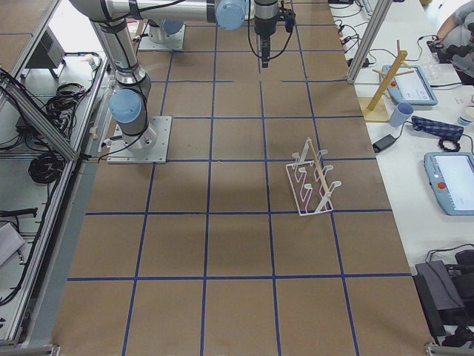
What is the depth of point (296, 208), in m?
1.06
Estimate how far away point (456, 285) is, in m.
0.91
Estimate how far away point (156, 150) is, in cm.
119.6
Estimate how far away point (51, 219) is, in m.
1.75
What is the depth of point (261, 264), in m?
0.97
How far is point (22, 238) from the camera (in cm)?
165.6
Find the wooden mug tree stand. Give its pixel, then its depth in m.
(375, 107), 1.392 m
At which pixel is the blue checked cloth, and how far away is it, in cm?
(434, 127), 130.8 cm
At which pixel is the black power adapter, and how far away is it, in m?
(383, 143), 1.287 m
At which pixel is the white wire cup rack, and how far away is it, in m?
(307, 173), 1.146 m
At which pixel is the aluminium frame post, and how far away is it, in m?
(380, 15), 1.102 m
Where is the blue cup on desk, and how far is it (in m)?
(403, 110), 1.309 m
